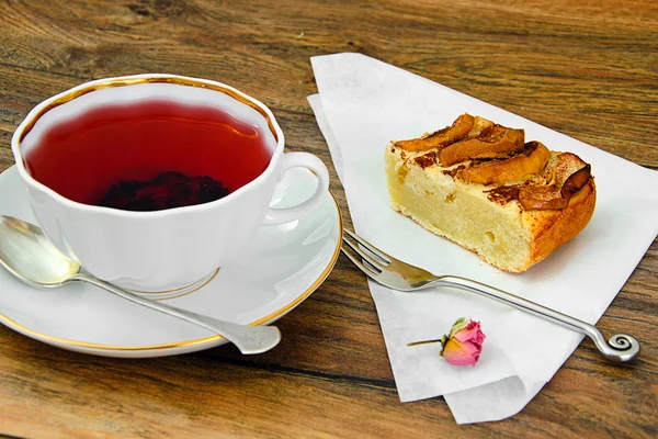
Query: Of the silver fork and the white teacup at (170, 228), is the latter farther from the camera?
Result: No.
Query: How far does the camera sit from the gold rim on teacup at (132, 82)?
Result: 0.48 m.
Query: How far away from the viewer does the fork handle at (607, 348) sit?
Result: 0.46 m.
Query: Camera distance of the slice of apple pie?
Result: 0.51 m.
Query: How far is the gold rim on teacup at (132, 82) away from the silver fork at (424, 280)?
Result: 0.14 m.
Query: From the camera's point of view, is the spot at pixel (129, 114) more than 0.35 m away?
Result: Yes.
